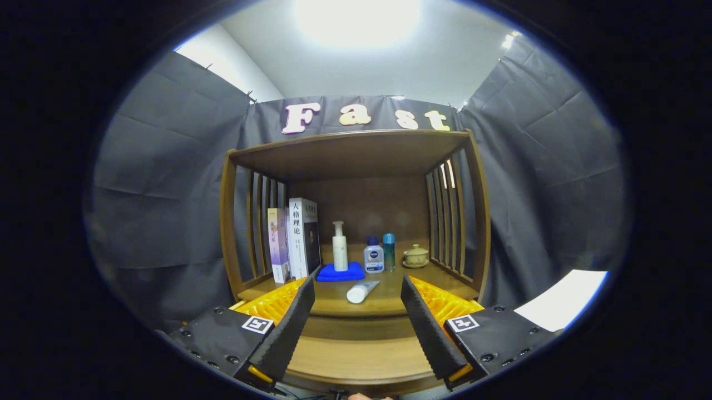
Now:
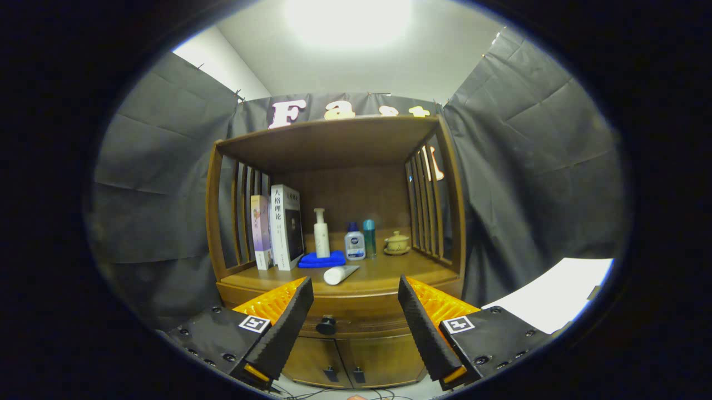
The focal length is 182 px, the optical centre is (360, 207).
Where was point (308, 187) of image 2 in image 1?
[326, 198]
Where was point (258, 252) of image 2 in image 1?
[275, 266]
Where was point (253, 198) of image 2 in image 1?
[270, 210]
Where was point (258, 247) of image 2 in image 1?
[275, 261]
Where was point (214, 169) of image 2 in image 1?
[228, 180]
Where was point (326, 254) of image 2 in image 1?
[344, 267]
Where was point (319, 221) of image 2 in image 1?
[338, 234]
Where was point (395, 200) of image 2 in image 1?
[415, 212]
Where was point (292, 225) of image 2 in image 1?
[311, 238]
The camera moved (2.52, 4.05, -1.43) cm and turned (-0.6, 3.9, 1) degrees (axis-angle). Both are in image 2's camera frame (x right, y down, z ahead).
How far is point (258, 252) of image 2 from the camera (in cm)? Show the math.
Same point in image 1: (275, 266)
Lens distortion: too large to triangulate
Depth ≈ 43.4 cm
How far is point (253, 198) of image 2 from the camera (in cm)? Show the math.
Same point in image 1: (270, 210)
Lens distortion: too large to triangulate
Depth ≈ 45.0 cm
